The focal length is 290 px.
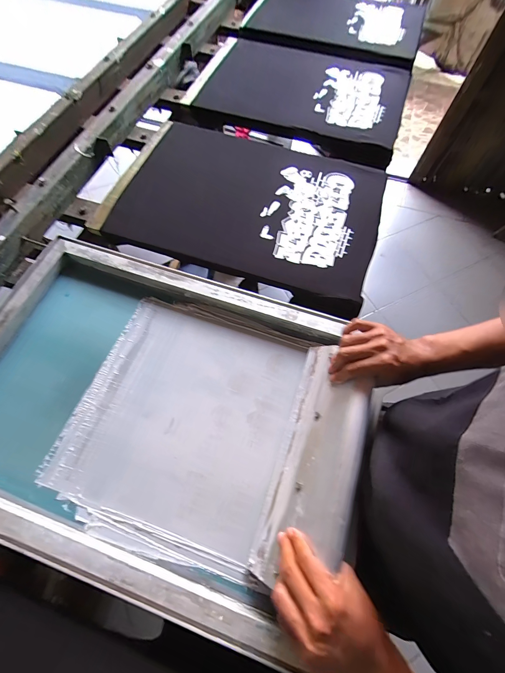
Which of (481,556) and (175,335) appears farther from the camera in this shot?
(175,335)

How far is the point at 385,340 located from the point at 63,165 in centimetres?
78.8

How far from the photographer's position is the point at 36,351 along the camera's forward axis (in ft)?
1.713

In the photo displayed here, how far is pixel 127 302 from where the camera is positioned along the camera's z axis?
56.0cm

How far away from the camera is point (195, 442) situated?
461 mm

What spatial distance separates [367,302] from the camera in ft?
5.665

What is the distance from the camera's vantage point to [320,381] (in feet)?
1.490

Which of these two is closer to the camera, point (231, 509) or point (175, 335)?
point (231, 509)

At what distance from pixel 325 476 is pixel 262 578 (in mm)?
144

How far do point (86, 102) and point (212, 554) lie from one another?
1.148 metres

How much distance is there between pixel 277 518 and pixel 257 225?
561 millimetres

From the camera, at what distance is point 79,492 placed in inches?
16.80

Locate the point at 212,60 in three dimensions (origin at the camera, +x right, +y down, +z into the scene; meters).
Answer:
(-0.150, -1.039, 1.107)

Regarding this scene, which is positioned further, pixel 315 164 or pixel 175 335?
pixel 315 164

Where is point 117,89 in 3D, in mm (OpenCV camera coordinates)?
(-440, -806, 959)

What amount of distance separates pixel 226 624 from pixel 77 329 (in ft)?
1.621

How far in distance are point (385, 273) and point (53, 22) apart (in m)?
1.927

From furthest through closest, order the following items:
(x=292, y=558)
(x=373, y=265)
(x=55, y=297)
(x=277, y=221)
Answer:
(x=373, y=265)
(x=277, y=221)
(x=55, y=297)
(x=292, y=558)

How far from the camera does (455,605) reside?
7.80 inches

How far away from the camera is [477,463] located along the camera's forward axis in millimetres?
219

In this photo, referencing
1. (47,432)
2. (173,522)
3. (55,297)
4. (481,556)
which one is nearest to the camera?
(481,556)

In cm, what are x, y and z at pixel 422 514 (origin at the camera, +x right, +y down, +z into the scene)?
(15.0, 15.7, 25.9)

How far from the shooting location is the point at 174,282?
0.552 meters
